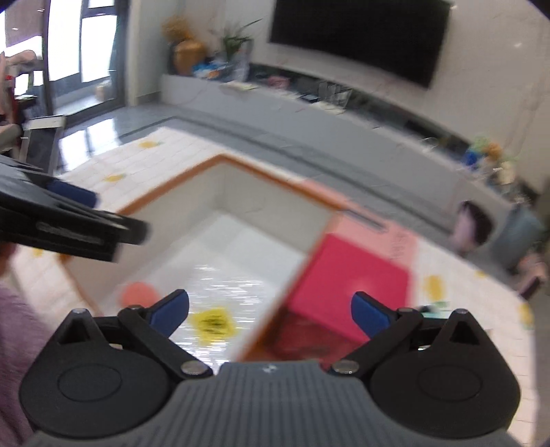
Prompt: the spot at (x=145, y=58) vs the spot at (x=86, y=153), which is further away
Response: spot at (x=145, y=58)

Prompt: the spot at (x=238, y=40) vs the spot at (x=110, y=117), which is further away
Response: spot at (x=110, y=117)

Prompt: the spot at (x=399, y=261) vs the spot at (x=124, y=275), which is further away
Response: spot at (x=399, y=261)

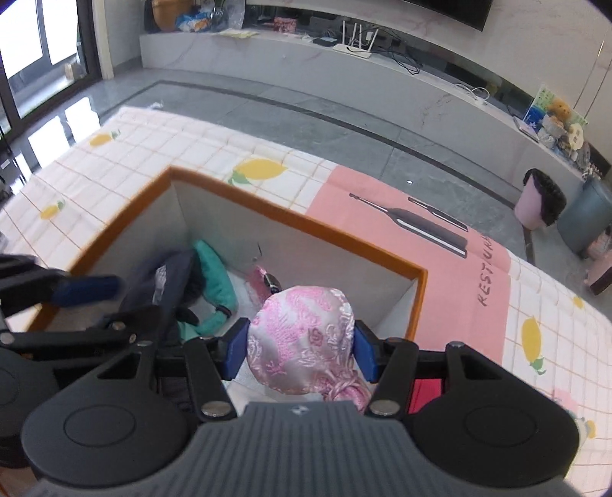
Prompt: the spot at (x=527, y=198) vs the spot at (x=99, y=140), which is further away
Response: spot at (x=527, y=198)

Prompt: the spot at (x=328, y=356) vs the spot at (x=371, y=73), which is further away
Response: spot at (x=371, y=73)

Prompt: the spot at (x=453, y=220) vs the spot at (x=119, y=339), which is further away
Response: spot at (x=453, y=220)

